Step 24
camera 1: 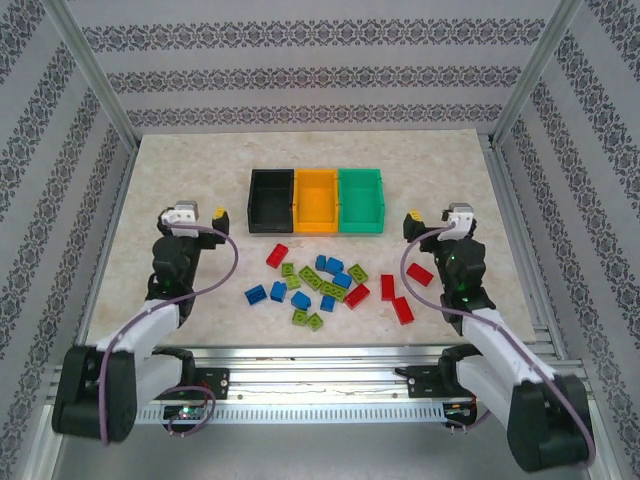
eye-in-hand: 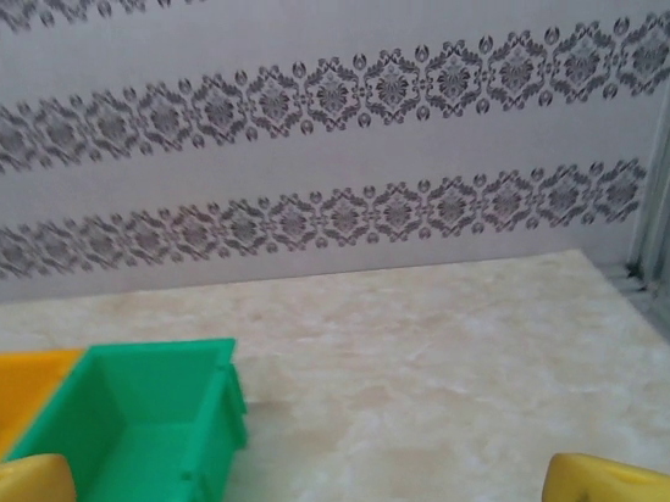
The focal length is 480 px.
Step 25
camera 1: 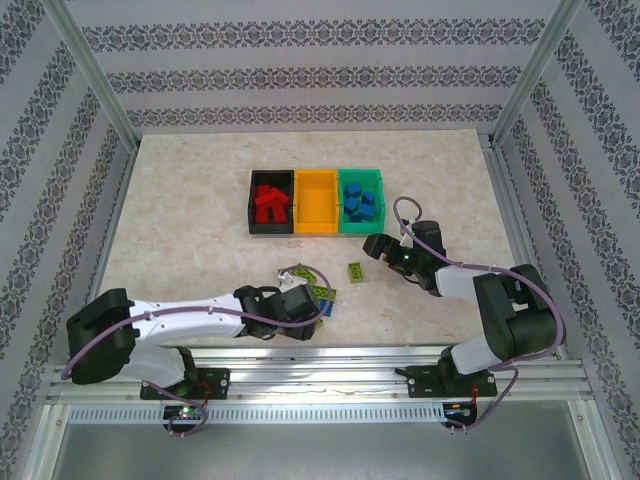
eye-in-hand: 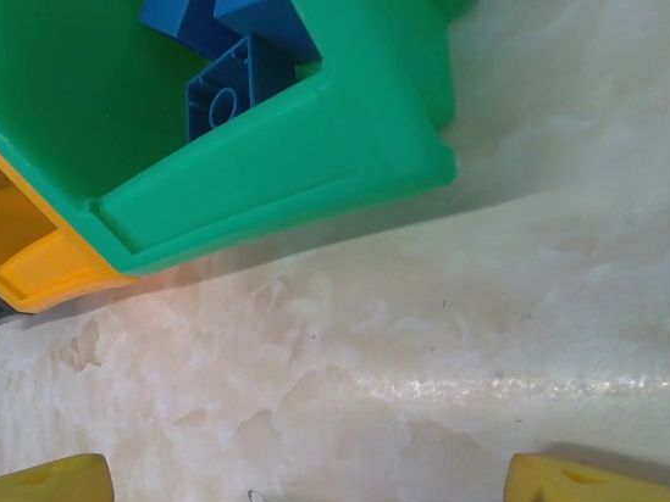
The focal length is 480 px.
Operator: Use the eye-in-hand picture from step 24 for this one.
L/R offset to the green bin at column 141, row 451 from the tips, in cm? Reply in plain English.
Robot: Best guess: 12.9 centimetres to the left.
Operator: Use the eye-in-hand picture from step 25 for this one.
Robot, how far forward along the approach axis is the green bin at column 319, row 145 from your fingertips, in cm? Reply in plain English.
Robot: It's 3.1 centimetres.
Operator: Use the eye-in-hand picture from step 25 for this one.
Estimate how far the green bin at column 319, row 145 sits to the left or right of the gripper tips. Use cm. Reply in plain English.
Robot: Close to 0.2 centimetres to the right.
